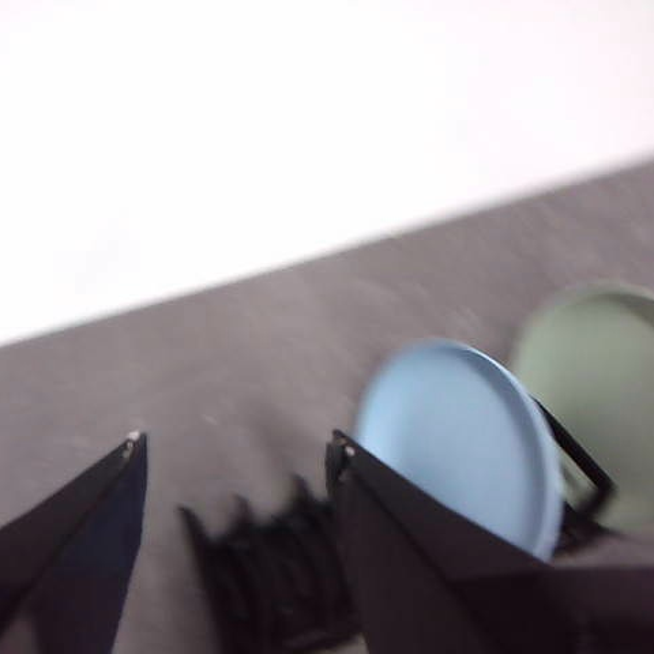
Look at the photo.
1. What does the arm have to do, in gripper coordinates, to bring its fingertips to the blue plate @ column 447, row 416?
179mm to the right, then 184mm down, then 354mm forward
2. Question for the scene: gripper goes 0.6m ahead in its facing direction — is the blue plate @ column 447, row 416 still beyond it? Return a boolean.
False
